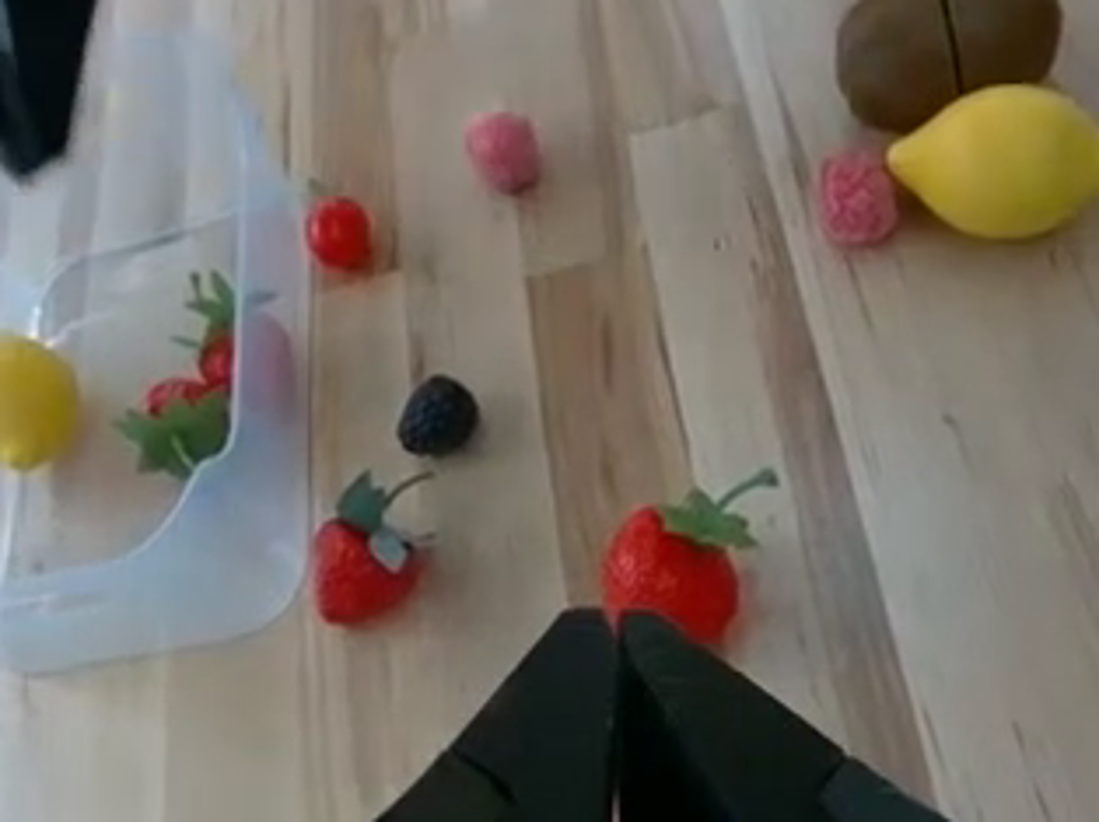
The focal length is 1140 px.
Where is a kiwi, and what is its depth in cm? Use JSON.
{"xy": [950, 29], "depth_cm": 32.8}
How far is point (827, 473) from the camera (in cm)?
32.0
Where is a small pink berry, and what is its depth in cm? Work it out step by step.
Location: (855, 180)
Edges: (859, 148), (859, 246)
Apparent span = 246 - 148 = 98 px
Physical span ~ 3.0 cm
Depth = focal length * physical span / apparent span = 1140 * 3.0 / 98 = 34.9 cm
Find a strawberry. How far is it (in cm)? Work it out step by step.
Location: (365, 554)
Edges: (365, 621), (370, 475)
Apparent span = sqrt((370 - 365)**2 + (621 - 475)**2) = 146 px
Physical span ~ 4.6 cm
Depth = focal length * physical span / apparent span = 1140 * 4.6 / 146 = 35.9 cm
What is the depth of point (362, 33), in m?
0.46
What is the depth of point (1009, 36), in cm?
32.5
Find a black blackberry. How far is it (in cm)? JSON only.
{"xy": [435, 428], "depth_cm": 35.0}
